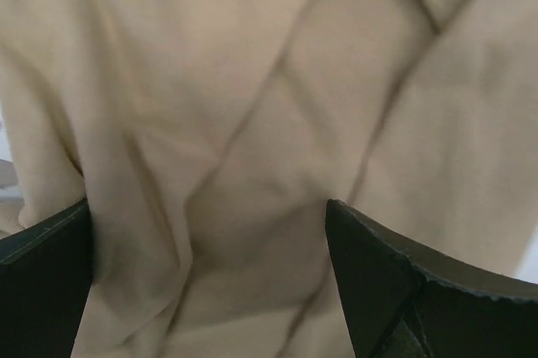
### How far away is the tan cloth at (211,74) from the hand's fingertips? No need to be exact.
5 centimeters away.

